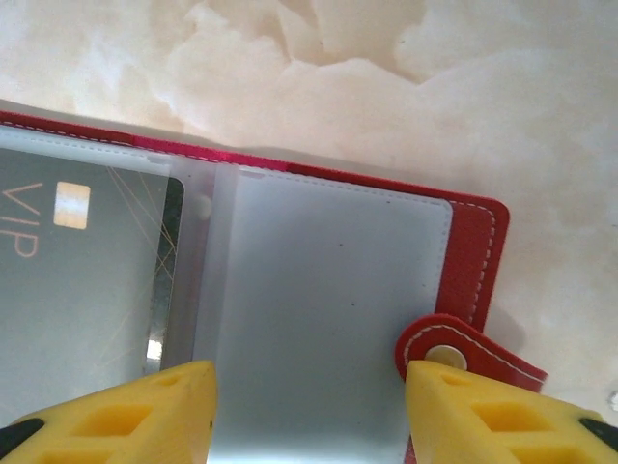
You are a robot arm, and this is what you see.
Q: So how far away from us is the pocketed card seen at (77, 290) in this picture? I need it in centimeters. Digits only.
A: 10.0
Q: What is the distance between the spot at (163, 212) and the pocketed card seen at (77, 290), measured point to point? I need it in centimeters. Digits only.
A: 3.1
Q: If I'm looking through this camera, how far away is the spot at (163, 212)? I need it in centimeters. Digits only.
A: 9.8
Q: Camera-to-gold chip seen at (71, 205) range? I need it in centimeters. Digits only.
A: 9.8
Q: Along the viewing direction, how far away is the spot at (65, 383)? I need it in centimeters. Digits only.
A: 10.3
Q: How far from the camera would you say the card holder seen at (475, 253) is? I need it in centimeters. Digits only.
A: 9.9
